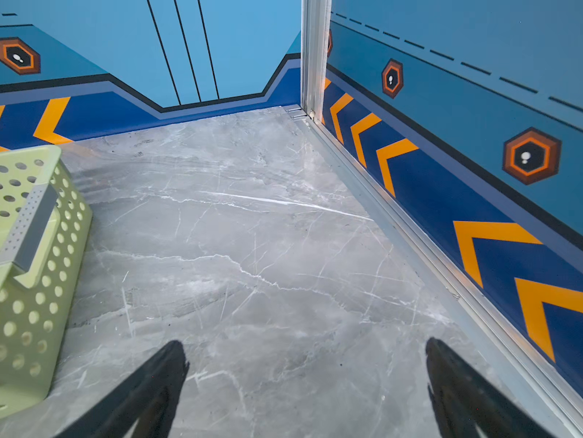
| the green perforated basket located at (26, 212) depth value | 18.7 centimeters |
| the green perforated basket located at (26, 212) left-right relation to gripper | left |
